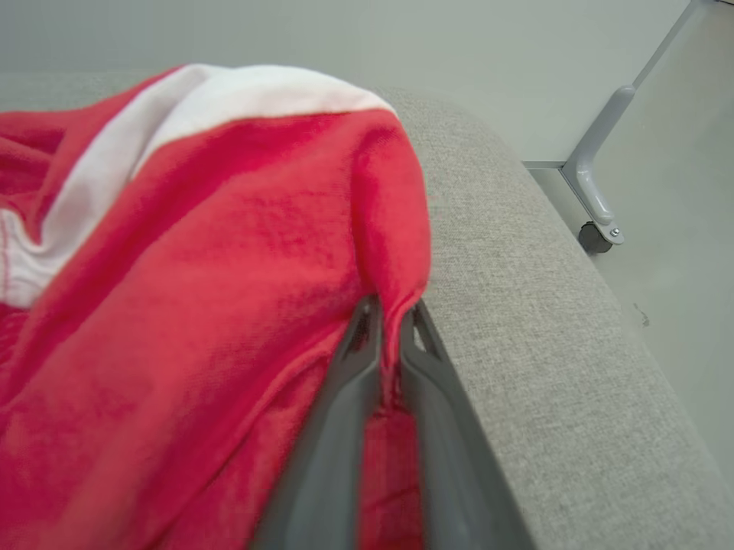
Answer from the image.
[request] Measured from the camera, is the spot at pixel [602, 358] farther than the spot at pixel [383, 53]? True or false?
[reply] False
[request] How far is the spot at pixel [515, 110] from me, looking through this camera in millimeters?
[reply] Roughly 594 mm
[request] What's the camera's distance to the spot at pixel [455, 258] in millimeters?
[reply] Roughly 166 mm
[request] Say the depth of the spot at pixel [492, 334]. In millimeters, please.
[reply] Roughly 145 mm
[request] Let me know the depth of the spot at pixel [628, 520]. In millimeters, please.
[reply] Roughly 117 mm
